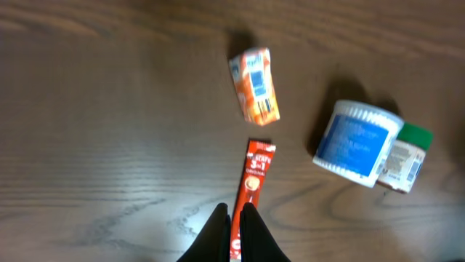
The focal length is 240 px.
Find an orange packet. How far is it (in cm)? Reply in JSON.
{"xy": [249, 65], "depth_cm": 23.4}
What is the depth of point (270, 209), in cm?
32.1
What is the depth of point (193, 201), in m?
0.290
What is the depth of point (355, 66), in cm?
32.8
